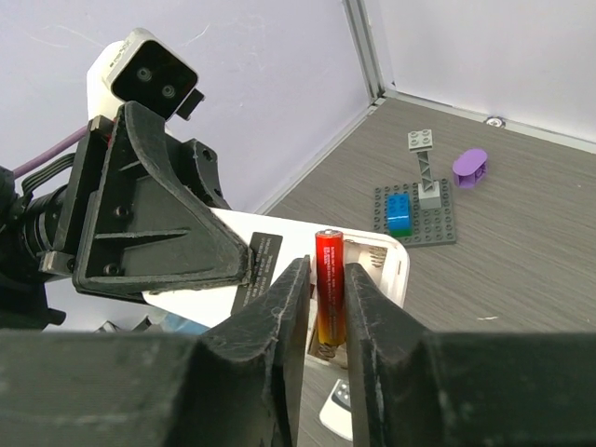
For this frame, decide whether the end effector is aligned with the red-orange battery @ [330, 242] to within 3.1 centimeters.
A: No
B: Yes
B: Yes
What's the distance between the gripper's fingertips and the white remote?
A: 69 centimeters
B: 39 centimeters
B: 39 centimeters
